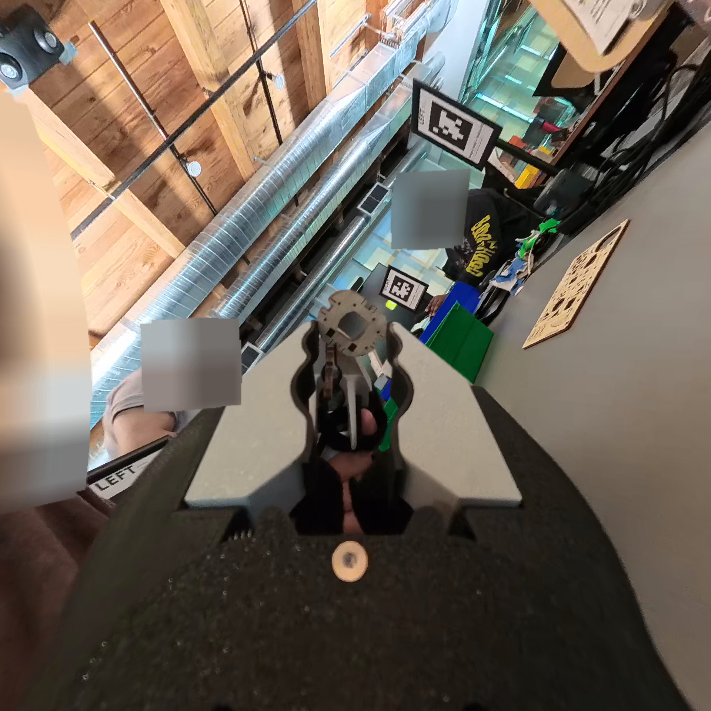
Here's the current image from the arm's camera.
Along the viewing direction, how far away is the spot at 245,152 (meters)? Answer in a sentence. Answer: The camera sees the spot at 245,152 at a depth of 2.981 m.
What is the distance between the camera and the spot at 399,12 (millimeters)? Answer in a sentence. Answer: The range from the camera to the spot at 399,12 is 3601 mm.
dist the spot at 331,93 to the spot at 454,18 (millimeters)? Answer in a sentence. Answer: The direct distance between the spot at 331,93 and the spot at 454,18 works out to 2522 mm.
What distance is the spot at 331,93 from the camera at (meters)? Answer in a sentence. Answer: In camera coordinates, the spot at 331,93 has a depth of 3.359 m.
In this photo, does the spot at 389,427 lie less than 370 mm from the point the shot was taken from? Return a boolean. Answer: False
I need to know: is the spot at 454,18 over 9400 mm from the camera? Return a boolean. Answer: False
